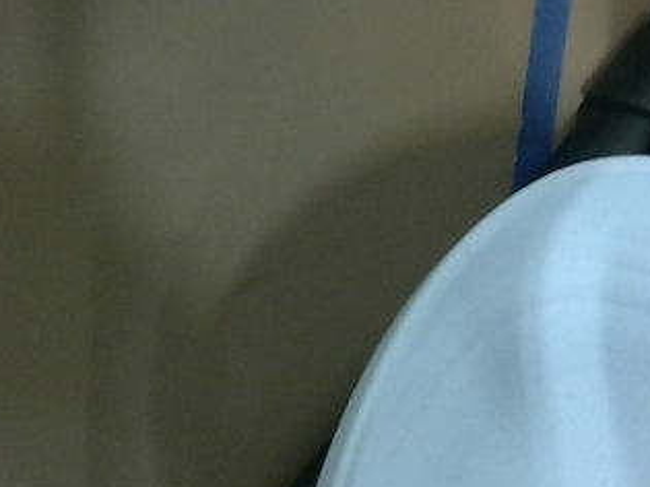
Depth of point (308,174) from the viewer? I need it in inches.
Point (308,174) sits about 8.0in away.
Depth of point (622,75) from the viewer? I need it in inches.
Point (622,75) sits about 8.8in away.
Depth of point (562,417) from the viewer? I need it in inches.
Point (562,417) sits about 8.3in away.
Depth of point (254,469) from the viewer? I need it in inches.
Point (254,469) sits about 8.2in away.
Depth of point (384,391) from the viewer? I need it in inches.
Point (384,391) sits about 6.6in away.
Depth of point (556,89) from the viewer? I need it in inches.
Point (556,89) sits about 8.9in away.
